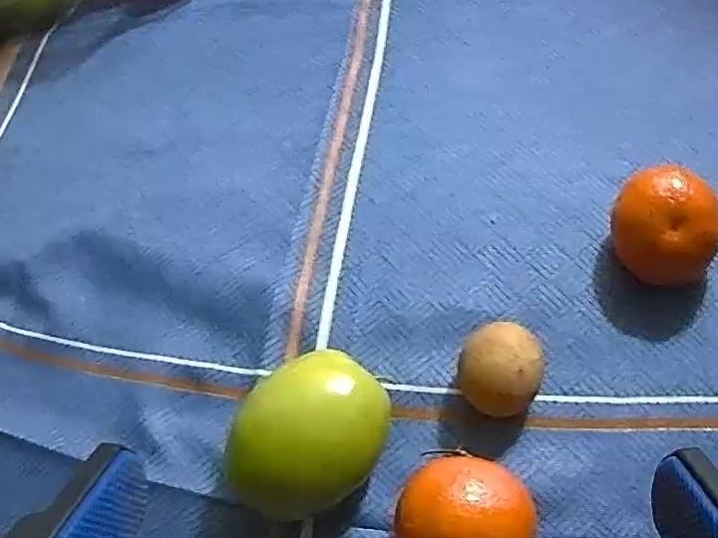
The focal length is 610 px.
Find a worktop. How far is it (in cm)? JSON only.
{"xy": [583, 87], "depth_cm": 22.6}
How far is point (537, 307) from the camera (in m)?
0.19
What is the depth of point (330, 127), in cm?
23.5
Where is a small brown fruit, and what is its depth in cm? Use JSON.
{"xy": [501, 368], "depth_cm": 16.5}
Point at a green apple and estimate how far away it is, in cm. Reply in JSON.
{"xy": [306, 432], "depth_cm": 15.1}
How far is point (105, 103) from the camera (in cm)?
26.4
